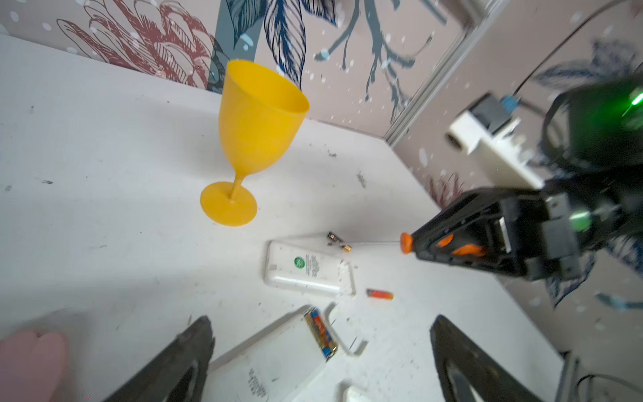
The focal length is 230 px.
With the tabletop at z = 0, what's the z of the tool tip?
16 cm.
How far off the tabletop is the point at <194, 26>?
9 cm.
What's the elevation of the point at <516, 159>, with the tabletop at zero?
24 cm.
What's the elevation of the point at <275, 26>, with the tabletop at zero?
15 cm.
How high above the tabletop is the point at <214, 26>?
10 cm.
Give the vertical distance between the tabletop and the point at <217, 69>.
3 cm.
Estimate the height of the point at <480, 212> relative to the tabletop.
19 cm.
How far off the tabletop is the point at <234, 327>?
0 cm.
